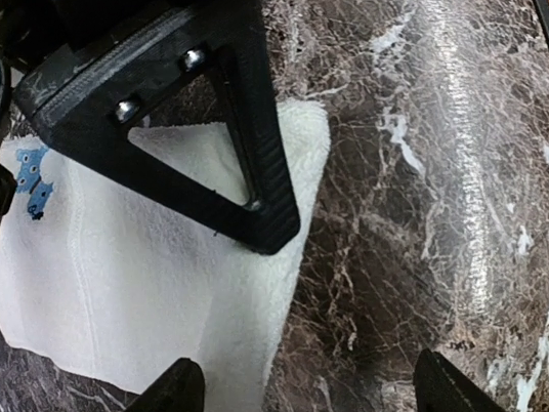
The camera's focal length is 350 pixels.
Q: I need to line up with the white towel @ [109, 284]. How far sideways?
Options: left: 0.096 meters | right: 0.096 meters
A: left: 0.096 meters
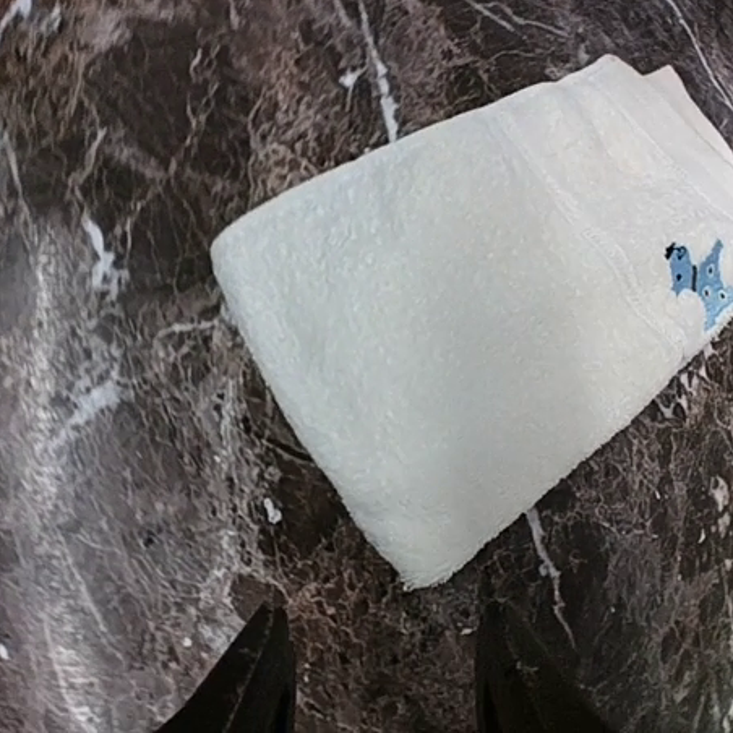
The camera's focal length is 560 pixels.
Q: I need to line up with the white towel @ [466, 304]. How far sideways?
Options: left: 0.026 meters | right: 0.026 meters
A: right: 0.026 meters
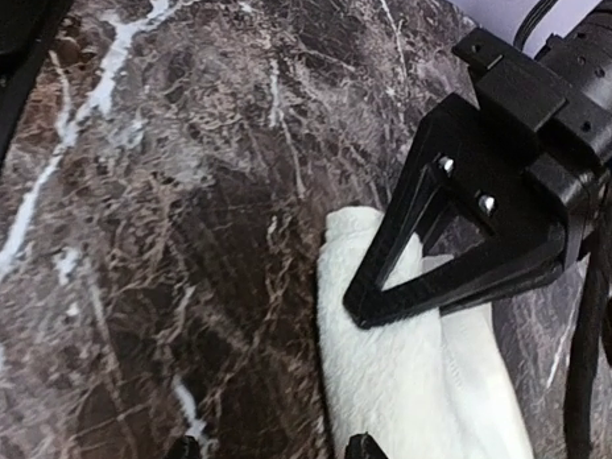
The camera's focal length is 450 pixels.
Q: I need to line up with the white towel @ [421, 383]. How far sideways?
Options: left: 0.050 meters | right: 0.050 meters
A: right: 0.050 meters
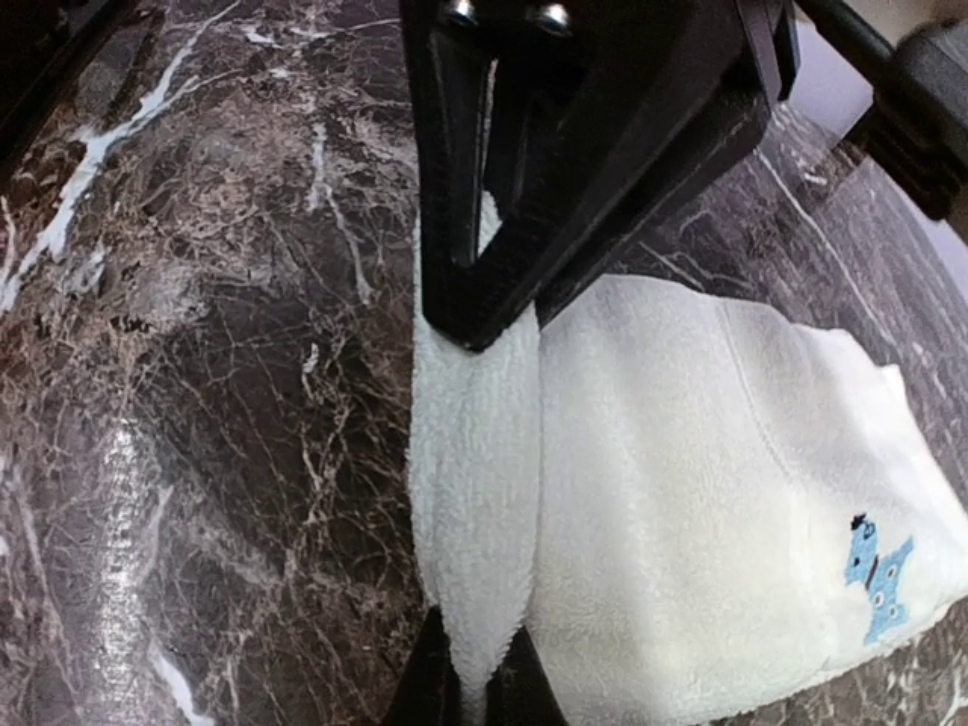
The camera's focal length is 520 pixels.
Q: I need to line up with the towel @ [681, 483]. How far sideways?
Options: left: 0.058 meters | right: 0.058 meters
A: right: 0.058 meters
